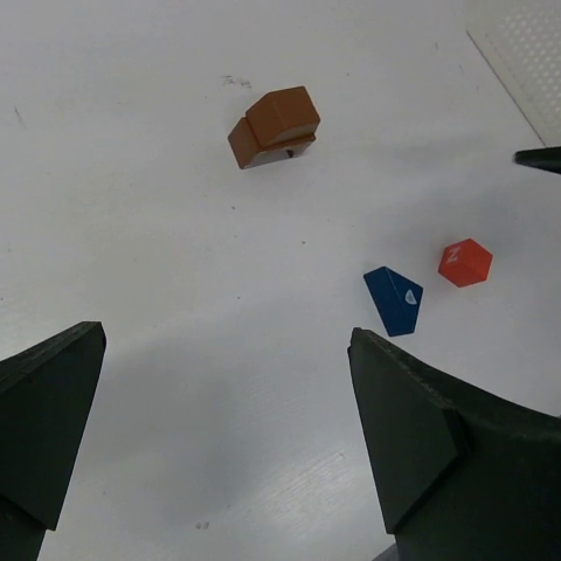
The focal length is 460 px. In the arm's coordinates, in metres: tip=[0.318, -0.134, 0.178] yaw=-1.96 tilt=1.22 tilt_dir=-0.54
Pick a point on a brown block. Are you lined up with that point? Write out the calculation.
Brown block: at (284, 116)
Where the gripper would land if it went straight down: (135, 380)
Offset right in the picture ~ 0.081 m
Offset up in the picture ~ 0.182 m
Picture right, in the arm's axes = (cos(yaw), sin(yaw)) = (cos(-1.96), sin(-1.96)) = (-0.379, -0.925)
Picture up, in the arm's axes = (-sin(yaw), cos(yaw)) = (0.925, -0.379)
Move = offset right * picture right + offset up * picture up = 0.081 * (-0.379, -0.925) + 0.182 * (0.925, -0.379) = (0.138, -0.144) m
Goal = tip + move = (0.318, -0.134) + (0.138, -0.144) = (0.456, -0.278) m
Distance to move = sqrt(0.138**2 + (-0.144)**2) = 0.199 m
Lined up (within 0.02 m)? 0.199 >= 0.02, so no
